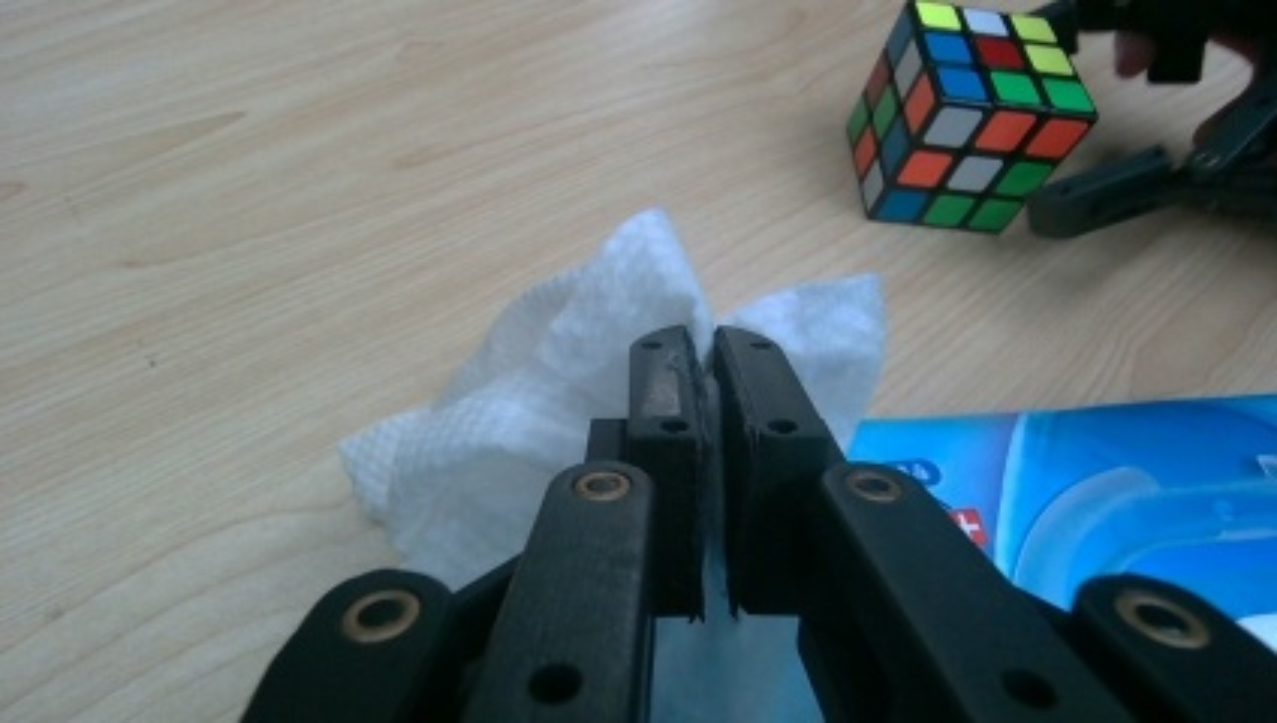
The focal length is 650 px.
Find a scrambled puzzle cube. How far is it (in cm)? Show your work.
Position in the image: (974, 112)
Edge pixels: (857, 104), (1080, 136)
Span in pixels = sqrt((1080 - 857)^2 + (136 - 104)^2) = 225 px
Physical span ≈ 7.9 cm
Distance = focal length * physical span / span in pixels = 650 * 7.9 / 225 = 22.8 cm
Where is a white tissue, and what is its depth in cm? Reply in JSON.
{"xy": [453, 465], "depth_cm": 12.9}
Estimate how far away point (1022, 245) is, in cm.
25.5
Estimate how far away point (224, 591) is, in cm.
16.1
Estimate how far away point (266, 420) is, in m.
0.185
